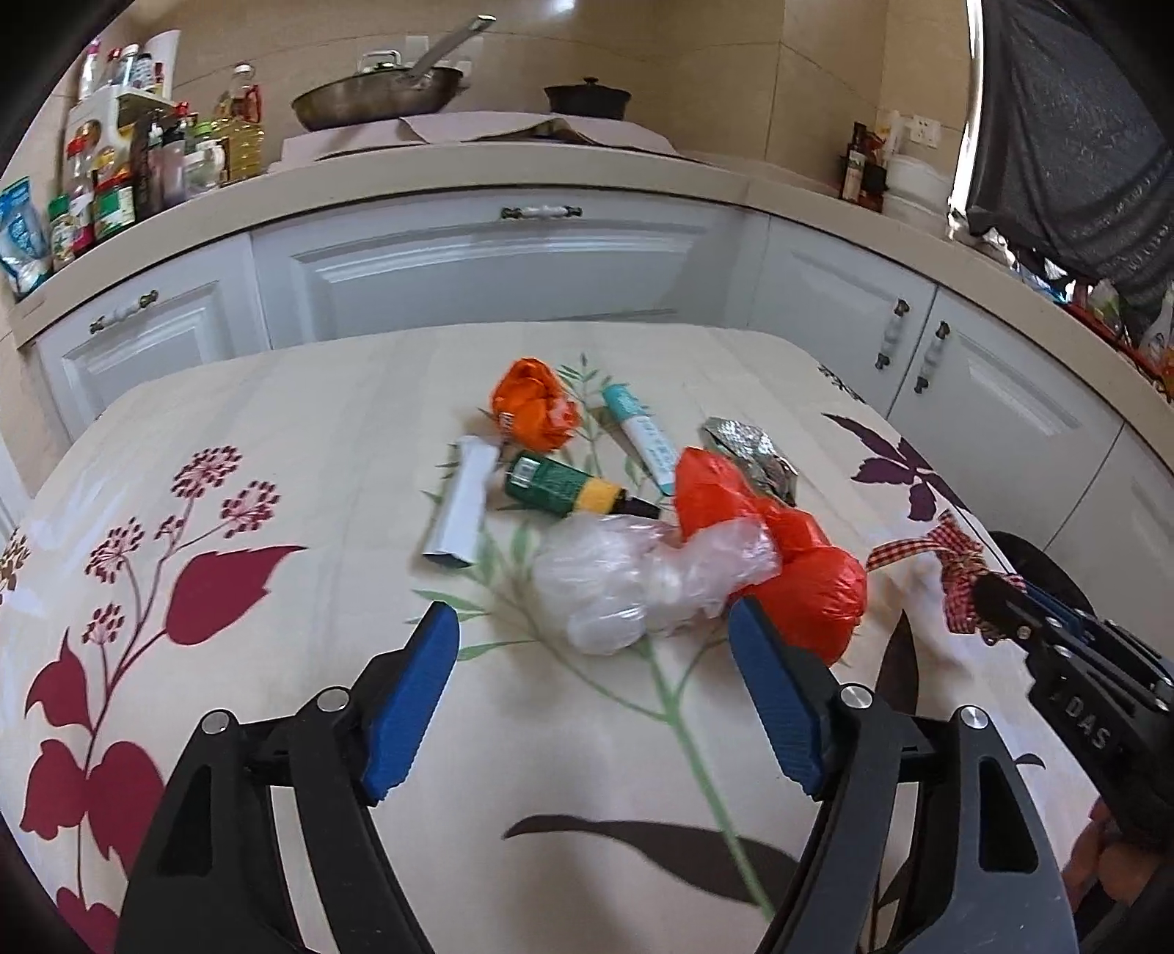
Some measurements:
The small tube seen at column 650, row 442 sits 24.6cm from the camera.
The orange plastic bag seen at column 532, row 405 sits 22.9cm from the camera.
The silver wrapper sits 24.6cm from the camera.
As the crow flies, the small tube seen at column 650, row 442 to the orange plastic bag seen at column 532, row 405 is 6.7cm.
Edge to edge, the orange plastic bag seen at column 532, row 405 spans 4.1cm.
